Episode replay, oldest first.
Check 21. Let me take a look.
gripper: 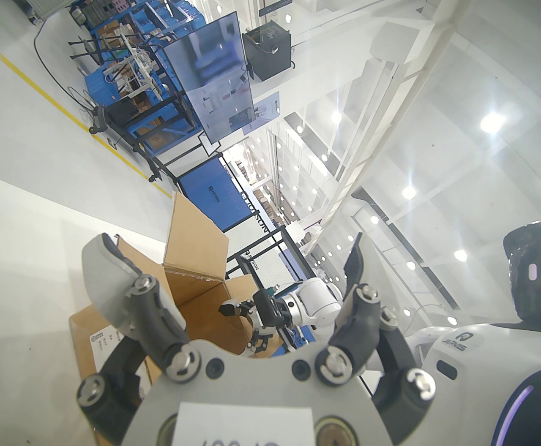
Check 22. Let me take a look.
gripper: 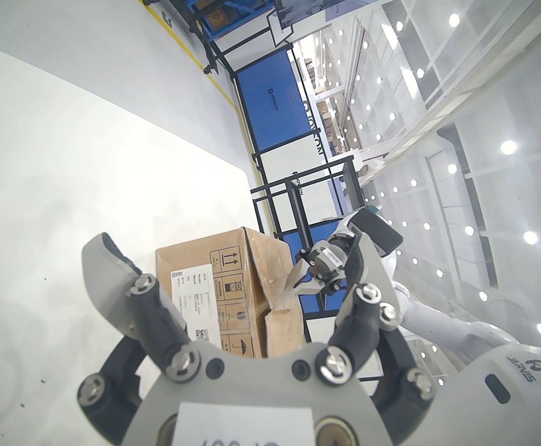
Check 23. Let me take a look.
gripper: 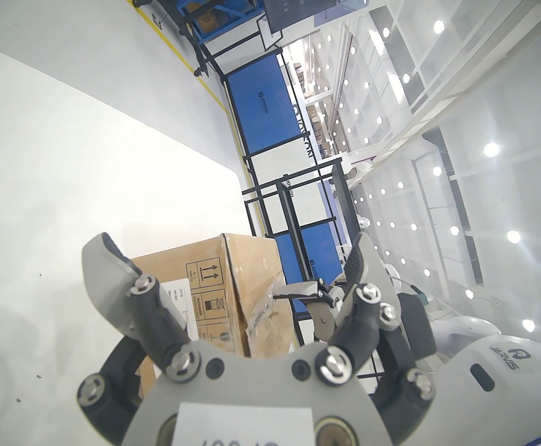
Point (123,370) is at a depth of 0.07 m.
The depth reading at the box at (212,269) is 0.24 m.
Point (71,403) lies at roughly 0.18 m from the camera.
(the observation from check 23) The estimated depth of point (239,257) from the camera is 0.27 m.
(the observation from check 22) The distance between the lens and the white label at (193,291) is 0.28 m.
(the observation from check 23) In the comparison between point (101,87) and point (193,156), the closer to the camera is point (193,156).
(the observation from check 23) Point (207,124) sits 2.45 m from the camera.
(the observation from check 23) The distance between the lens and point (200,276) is 0.25 m.
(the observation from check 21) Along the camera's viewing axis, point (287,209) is 6.68 m out.
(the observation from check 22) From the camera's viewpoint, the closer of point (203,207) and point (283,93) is point (203,207).
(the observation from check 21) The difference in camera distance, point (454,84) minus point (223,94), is 0.95 m.
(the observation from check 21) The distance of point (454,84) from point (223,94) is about 4.41 m.
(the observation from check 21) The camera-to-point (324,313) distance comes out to 0.46 m.
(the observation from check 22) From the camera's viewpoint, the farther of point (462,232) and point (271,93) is point (462,232).
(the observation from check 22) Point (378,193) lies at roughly 5.84 m from the camera.
